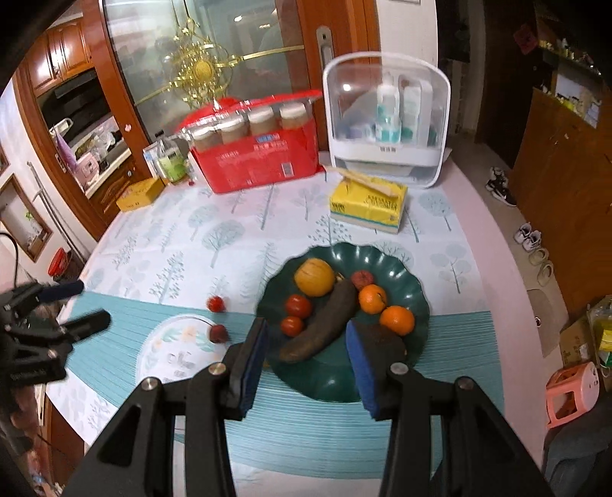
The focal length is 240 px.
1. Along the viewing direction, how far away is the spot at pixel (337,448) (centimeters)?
Depth: 21.5 centimeters.
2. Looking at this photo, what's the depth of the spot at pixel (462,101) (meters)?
Around 1.867 meters.
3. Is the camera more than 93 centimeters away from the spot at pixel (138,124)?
No.
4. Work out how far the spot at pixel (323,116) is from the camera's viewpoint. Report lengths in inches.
The camera is 18.8 inches from the spot at pixel (323,116).
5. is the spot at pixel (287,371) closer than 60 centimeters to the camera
Yes.
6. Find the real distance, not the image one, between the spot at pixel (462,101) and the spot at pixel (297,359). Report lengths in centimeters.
I'd say 326.9 centimeters.
